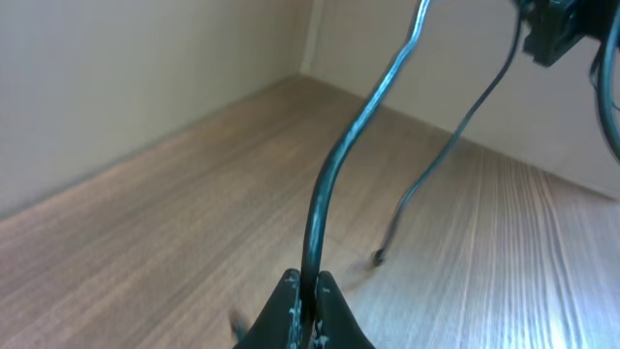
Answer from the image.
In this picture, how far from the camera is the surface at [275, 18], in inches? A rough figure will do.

26 in

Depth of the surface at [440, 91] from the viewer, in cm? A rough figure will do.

72 cm

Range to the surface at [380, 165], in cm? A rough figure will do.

59 cm

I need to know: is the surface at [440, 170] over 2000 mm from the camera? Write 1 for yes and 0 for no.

0

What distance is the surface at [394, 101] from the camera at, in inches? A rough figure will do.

31 in

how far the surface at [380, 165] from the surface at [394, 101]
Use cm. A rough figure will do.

27 cm

